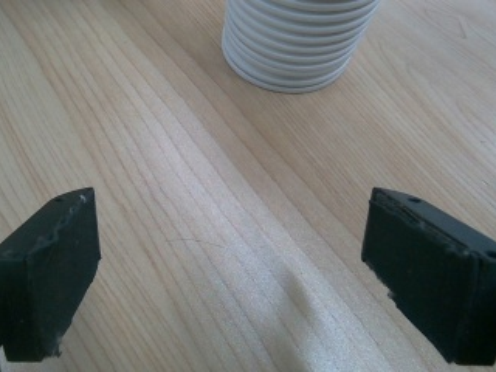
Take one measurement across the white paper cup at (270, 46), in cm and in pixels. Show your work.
Actual size ≈ 6.8 cm
Opposite edges: (222, 46), (355, 46)
Apparent size = 355 - 222 = 133 px
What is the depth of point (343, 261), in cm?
13.7
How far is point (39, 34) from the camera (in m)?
0.197
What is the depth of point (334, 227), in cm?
14.4
